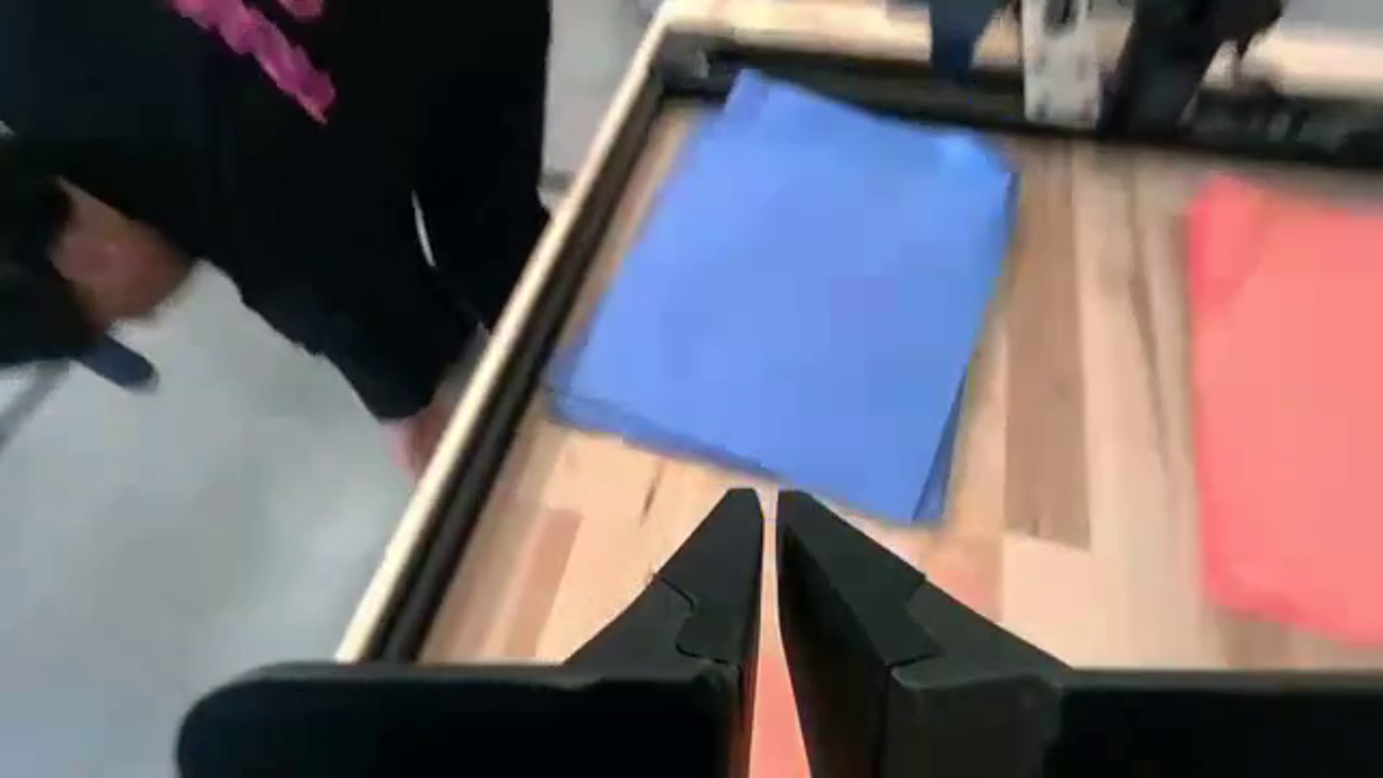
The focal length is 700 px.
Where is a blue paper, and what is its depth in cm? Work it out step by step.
Position in the image: (770, 357)
Opposite edges: (641, 236), (975, 341)
Apparent size = √((975 - 641)² + (341 - 236)²) = 350 px
Physical size ≈ 23.4 cm
Distance = focal length · physical size / apparent size = 700 · 23.4 / 350 = 46.8 cm
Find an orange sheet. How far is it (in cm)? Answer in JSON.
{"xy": [1284, 249], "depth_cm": 46.1}
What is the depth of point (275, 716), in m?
0.035
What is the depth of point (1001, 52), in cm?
57.2
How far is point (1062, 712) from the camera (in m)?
0.035
